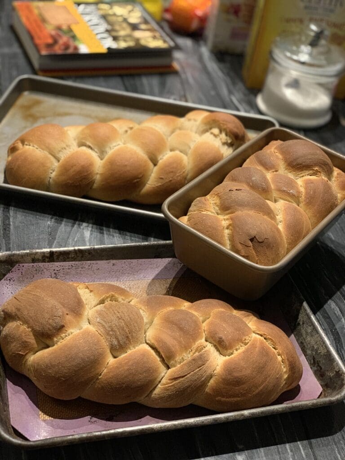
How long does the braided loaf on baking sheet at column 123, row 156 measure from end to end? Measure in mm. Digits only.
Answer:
310
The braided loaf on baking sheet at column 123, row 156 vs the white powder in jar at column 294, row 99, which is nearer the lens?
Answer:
braided loaf on baking sheet
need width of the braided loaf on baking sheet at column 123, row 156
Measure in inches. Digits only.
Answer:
4.1
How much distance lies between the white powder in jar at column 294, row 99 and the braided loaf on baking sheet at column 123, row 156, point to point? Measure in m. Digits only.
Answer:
0.357
